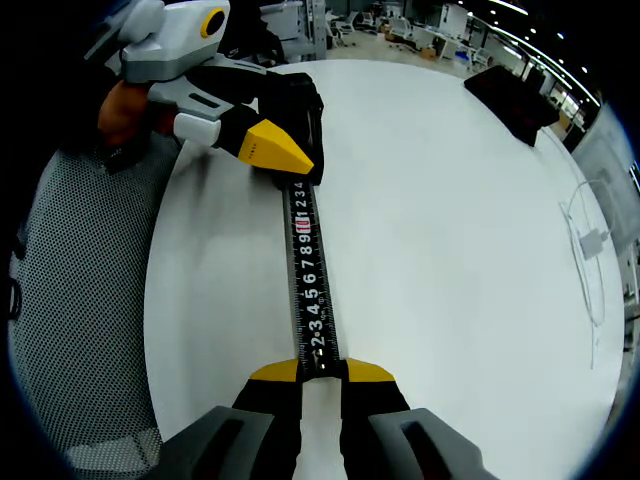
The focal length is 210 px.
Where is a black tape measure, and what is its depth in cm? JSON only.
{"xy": [318, 355], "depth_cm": 10.6}
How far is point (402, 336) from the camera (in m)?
0.13
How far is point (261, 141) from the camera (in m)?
0.11
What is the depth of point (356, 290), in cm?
14.1
